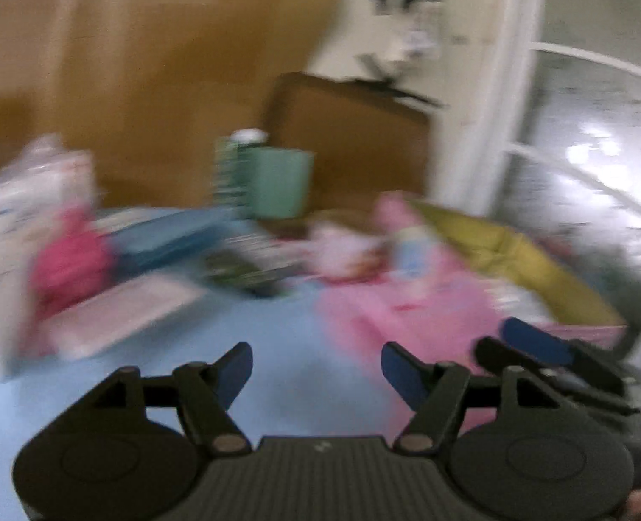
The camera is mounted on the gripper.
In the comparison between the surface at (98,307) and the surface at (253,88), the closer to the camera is the surface at (98,307).
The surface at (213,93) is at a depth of 40.6 cm.
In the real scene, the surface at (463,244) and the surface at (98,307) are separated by 53.6 cm, point to point.
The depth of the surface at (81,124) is 33.8 cm.
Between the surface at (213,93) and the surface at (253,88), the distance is 6.2 cm.
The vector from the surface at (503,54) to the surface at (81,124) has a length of 82.9 cm.
